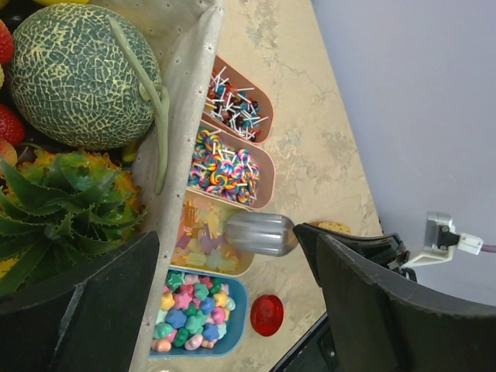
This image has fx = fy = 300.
**If a waterline drawn on the image rose steadily from its bottom edge, which of the melon at (74, 85) or the shiny metal scoop at (252, 232) would it reach last?**
The melon.

**To move the melon at (74, 85) toward the frame edge it is already nearest, should the wrist yaw left or right?**
Right.

**If a photographer sorted just the shiny metal scoop at (252, 232) and the melon at (74, 85) into near and far layers, would the shiny metal scoop at (252, 232) go in the foreground or the background?**
The background.

**If this photo were mirrored horizontally, which would appear on the left, the melon at (74, 85) or the shiny metal scoop at (252, 232)?**
The shiny metal scoop.

**Raising the minimum range of a depth filter until one of the shiny metal scoop at (252, 232) or the melon at (74, 85) is dropped, which goes first?**
The melon.

